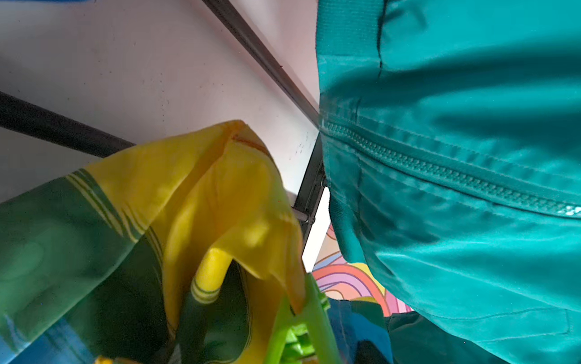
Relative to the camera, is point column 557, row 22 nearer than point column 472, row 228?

yes

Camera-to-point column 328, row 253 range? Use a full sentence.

Point column 328, row 253 is at a depth of 86.2 centimeters.

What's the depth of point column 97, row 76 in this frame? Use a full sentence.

From the lens, point column 97, row 76 is about 23.4 centimeters away.

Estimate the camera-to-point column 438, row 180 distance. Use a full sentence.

Relative to the camera, point column 438, row 180 sits at a depth of 16.9 centimeters.

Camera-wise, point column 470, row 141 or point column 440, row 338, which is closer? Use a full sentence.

Of point column 470, row 141 and point column 440, row 338, nearest the camera position is point column 470, row 141.

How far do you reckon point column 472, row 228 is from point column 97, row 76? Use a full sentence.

The distance separating point column 472, row 228 and point column 97, row 76 is roughly 28.2 centimeters.

